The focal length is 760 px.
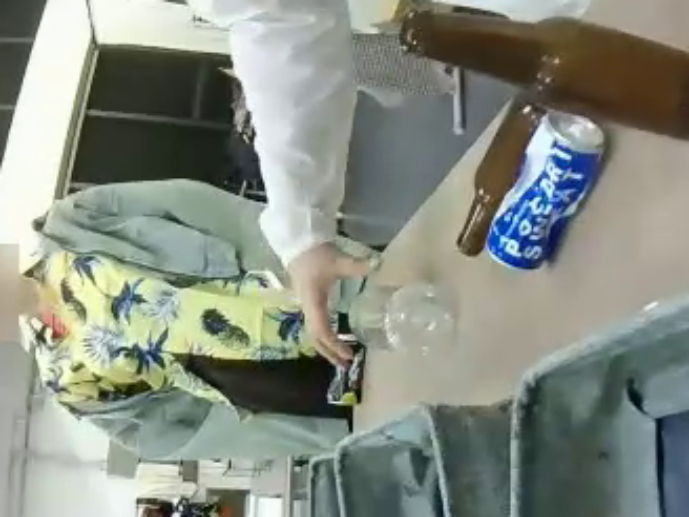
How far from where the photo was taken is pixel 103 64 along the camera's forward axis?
5.763m

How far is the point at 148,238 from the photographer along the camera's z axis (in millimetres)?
1318

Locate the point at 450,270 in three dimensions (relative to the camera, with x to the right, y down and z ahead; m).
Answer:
(0.120, 0.012, 0.855)

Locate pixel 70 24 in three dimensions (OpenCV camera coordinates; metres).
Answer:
(-2.104, -1.824, 5.386)

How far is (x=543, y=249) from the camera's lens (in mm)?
592

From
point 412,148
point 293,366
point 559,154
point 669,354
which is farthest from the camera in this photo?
point 412,148

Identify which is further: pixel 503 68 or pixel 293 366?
pixel 293 366

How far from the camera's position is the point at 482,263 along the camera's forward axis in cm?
76.1

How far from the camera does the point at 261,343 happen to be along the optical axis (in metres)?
1.325

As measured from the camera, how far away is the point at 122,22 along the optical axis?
17.727 ft

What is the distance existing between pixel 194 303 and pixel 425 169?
2.679 metres

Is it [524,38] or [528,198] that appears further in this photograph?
[528,198]

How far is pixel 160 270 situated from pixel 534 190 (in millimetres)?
884

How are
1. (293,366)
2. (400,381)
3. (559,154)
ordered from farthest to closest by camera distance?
(293,366), (400,381), (559,154)

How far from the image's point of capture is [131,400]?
57.34 inches

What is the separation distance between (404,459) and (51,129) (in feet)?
16.803

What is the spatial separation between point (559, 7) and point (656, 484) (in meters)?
0.402

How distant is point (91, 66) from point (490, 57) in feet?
19.082

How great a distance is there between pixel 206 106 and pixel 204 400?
15.934 ft

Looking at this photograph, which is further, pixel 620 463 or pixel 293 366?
pixel 293 366

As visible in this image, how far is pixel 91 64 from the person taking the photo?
18.491 feet

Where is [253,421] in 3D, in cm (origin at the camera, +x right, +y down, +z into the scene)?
(-18.0, 31.4, 144.2)

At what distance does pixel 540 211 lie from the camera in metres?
0.568
